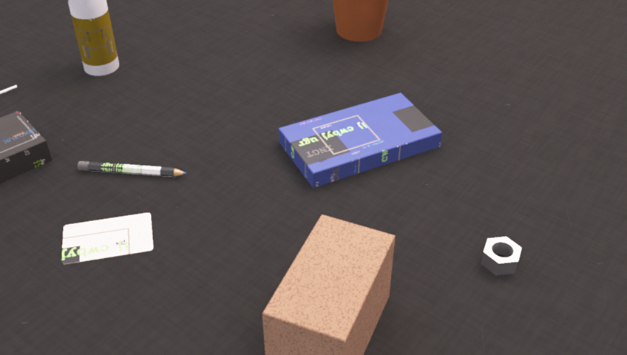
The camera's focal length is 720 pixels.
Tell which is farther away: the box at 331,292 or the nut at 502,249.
the nut
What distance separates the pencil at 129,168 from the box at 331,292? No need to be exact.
approx. 325 mm
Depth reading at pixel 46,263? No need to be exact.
approx. 690 mm
